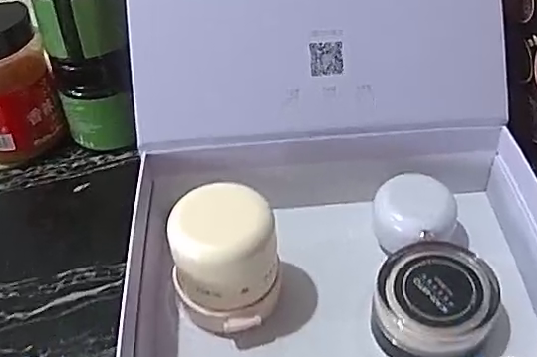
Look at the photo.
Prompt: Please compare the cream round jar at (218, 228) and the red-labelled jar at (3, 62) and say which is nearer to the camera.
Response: The cream round jar

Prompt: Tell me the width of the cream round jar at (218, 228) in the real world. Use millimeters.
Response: 51 millimeters

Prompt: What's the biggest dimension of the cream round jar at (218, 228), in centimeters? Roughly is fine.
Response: 8 centimeters

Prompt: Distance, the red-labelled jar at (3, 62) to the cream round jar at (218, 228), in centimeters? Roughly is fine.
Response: 21 centimeters

